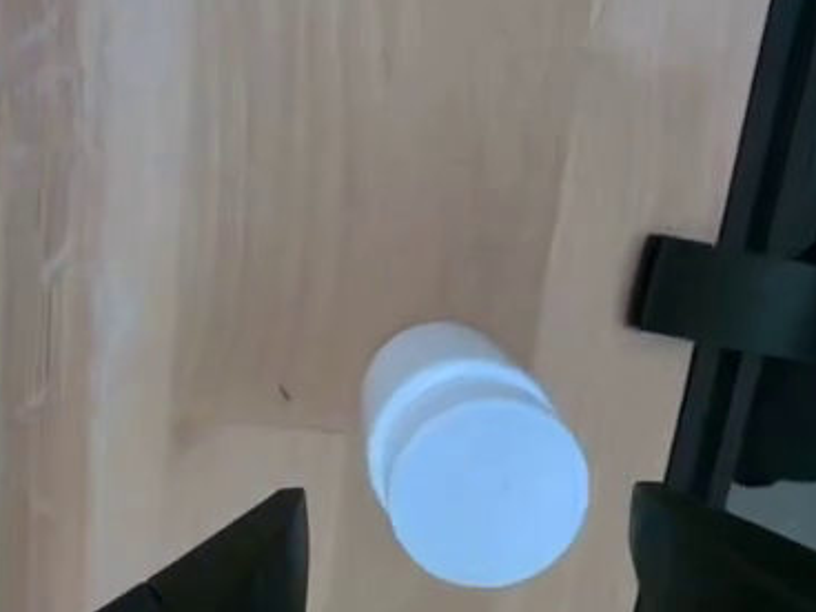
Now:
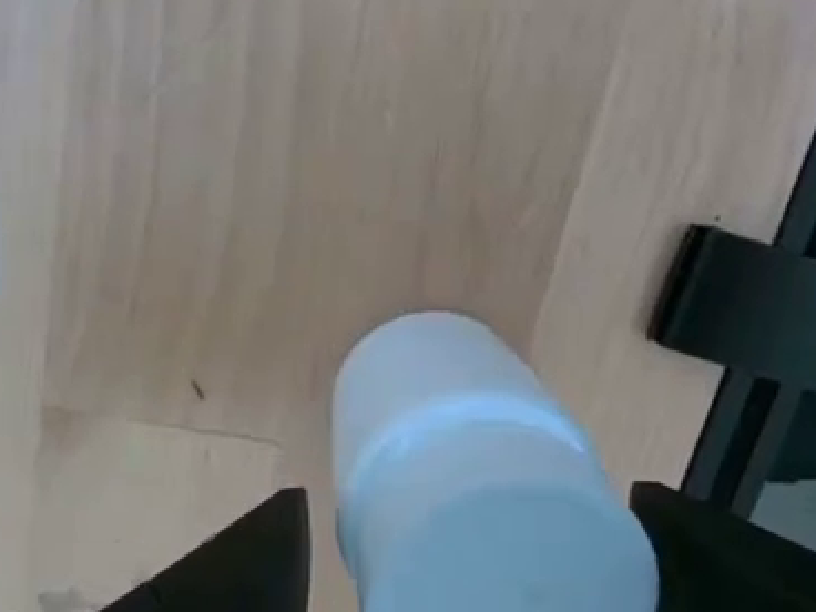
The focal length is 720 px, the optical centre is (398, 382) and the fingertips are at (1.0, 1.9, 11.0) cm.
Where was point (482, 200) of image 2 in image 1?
[485, 231]
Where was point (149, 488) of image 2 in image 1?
[252, 477]
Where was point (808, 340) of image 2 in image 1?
[755, 315]
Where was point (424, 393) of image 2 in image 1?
[418, 368]
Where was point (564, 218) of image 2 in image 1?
[550, 240]
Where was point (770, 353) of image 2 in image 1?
[725, 328]
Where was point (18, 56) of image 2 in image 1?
[148, 164]
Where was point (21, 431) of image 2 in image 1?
[155, 441]
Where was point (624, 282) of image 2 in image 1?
[603, 283]
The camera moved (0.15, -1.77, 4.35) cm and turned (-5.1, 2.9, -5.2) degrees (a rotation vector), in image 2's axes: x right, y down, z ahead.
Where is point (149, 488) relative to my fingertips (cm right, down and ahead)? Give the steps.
In image 1: (252, 477)
Lens distortion: small
Without the rotation = (252, 477) rotated by (5.1, -2.9, 5.2) degrees = (210, 398)
Shift in y = 398 - 488 = -90 px
Pixels from centre = 398 - 382 = 16 px
Depth = (focal length * move down - pixels from centre * move ahead) / shift = (720 * (-1.77) - 16 * 4.35) / (-90) = (-1274.4 - 69.6) / (-90) = -1344 / (-90) = 14.9 cm
Right of the camera = (x - centre x) * depth / focal length = (149 - 398) * 14.9 / 720 = -5.2 cm
Down from the camera = (y - centre y) * depth / focal length = (488 - 382) * 14.9 / 720 = 2.2 cm
From the fingertips = (right, down, depth) - fingertips = (-5.2, 2.2, 14.9) - (1.0, 1.9, 11.0) = (-6.2, 0.3, 3.9) cm
If I closed now, would that point be between the fingertips? no
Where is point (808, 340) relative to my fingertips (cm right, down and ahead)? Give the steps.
In image 1: (755, 315)
Lens distortion: small
Without the rotation = (755, 315) rotated by (5.1, -2.9, 5.2) degrees = (721, 283)
Shift in x = 721 - 808 = -87 px
Pixels from centre = 721 - 398 = 323 px
Depth = (focal length * move right - pixels from centre * move ahead) / shift = (720 * 0.15 - 323 * 4.35) / (-87) = (108 - 1405.05) / (-87) = -1297.05 / (-87) = 14.9 cm
Right of the camera = (x - centre x) * depth / focal length = (808 - 398) * 14.9 / 720 = 8.5 cm
Down from the camera = (y - centre y) * depth / focal length = (340 - 382) * 14.9 / 720 = -0.9 cm
From the fingertips = (right, down, depth) - fingertips = (8.5, -0.9, 14.9) - (1.0, 1.9, 11.0) = (7.5, -2.8, 3.9) cm
If I closed now, would that point be between the fingertips? no
